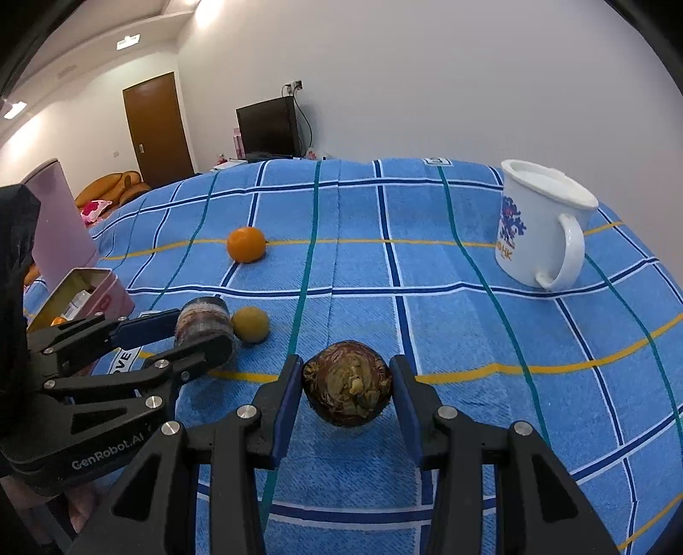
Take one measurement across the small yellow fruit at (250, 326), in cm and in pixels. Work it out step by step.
Real size ≈ 2.5 cm
Opposite edges: (250, 306), (250, 343)
Size in pixels = 343 - 306 = 37 px
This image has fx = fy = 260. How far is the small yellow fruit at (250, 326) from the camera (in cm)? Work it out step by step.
Distance from the camera = focal length * real size / size in pixels = 260 * 2.5 / 37 = 17.6 cm
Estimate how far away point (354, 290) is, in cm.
20.8
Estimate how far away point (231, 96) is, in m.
1.854
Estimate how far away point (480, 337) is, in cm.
15.5
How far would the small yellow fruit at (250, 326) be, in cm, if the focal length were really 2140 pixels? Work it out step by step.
Distance from the camera = focal length * real size / size in pixels = 2140 * 2.5 / 37 = 144.6 cm
